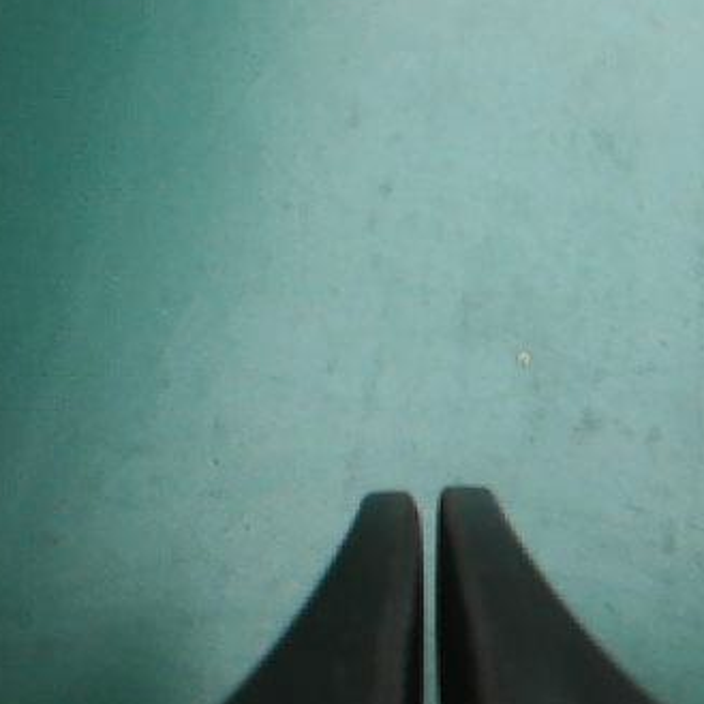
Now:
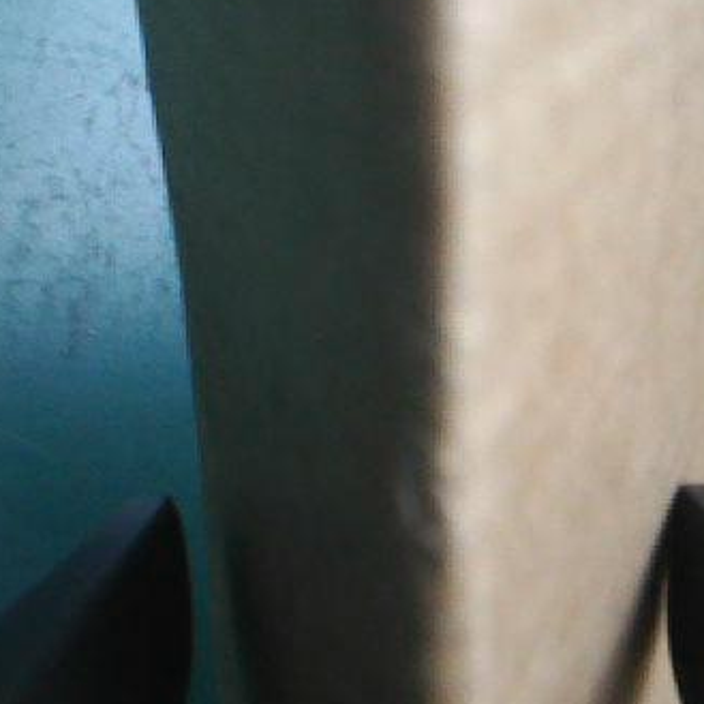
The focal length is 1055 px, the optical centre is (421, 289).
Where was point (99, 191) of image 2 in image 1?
out of view
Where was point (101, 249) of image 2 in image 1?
out of view
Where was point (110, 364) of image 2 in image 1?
out of view
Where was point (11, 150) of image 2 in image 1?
out of view
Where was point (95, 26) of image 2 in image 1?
out of view
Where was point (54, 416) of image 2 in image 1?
out of view
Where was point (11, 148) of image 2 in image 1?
out of view
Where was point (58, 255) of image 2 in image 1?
out of view
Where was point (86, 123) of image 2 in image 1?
out of view
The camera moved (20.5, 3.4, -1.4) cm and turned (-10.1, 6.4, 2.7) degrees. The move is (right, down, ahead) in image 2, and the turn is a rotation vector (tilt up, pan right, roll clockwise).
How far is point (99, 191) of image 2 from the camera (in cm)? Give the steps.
In image 1: out of view, so can't triangulate
Depth by eye ≈ 32.9 cm
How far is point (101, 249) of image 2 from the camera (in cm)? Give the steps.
In image 1: out of view, so can't triangulate
Depth by eye ≈ 32.5 cm
